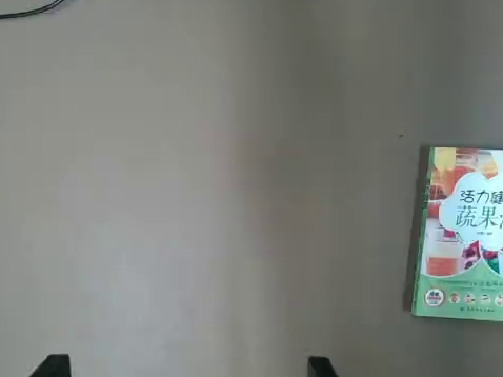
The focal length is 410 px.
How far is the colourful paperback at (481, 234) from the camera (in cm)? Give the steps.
Actual size ≈ 23.8 cm
Opposite edges: (475, 319), (487, 150)
Apparent size = √((487 − 475)² + (319 − 150)²) = 169 px
Depth = focal length × actual size ÷ apparent size = 410 × 23.8 ÷ 169 = 57.7 cm
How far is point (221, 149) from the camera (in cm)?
56.3
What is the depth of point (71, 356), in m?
0.601
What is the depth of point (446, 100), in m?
0.556
